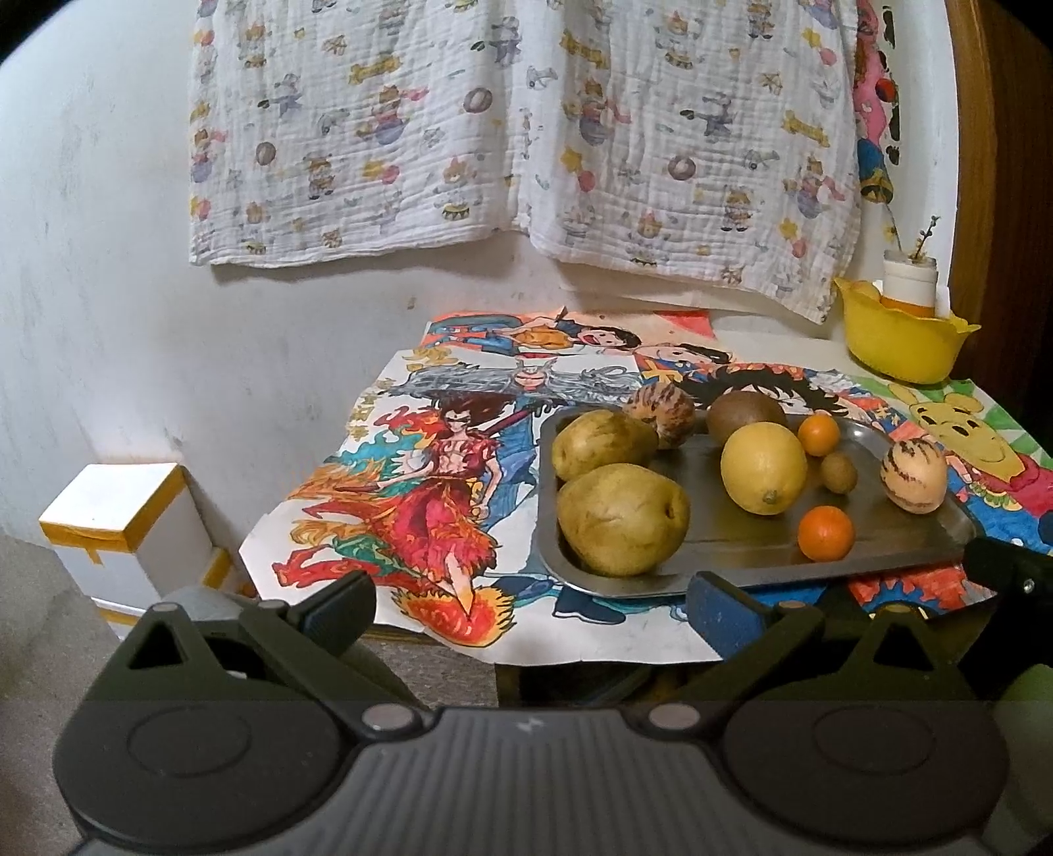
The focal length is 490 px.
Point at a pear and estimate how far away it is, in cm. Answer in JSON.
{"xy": [623, 518], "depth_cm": 21.4}
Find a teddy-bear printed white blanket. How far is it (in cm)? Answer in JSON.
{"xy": [685, 141], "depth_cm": 49.4}
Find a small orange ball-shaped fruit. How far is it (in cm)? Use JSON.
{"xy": [824, 530], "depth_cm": 22.7}
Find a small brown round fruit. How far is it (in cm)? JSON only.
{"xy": [839, 473], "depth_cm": 29.0}
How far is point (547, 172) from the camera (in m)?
0.488
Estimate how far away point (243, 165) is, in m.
0.515
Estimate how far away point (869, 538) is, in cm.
25.6
